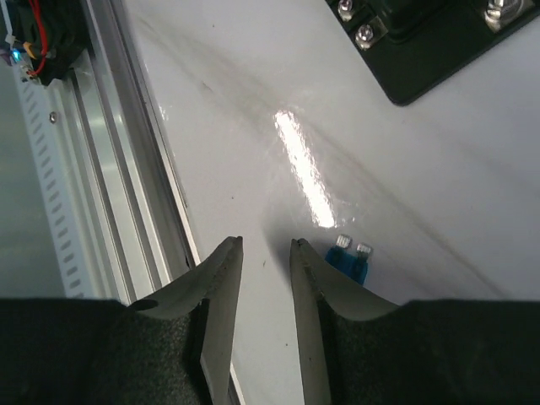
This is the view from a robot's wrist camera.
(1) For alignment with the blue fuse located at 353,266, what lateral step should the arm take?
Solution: 3.9 centimetres right, more or less.
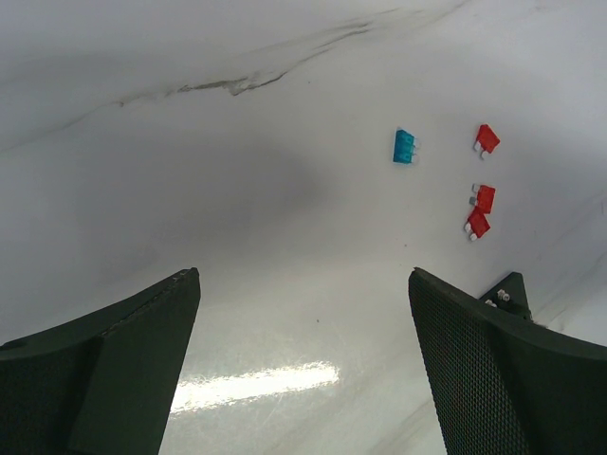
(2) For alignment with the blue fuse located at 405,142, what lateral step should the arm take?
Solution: 6.7 centimetres right, more or less.
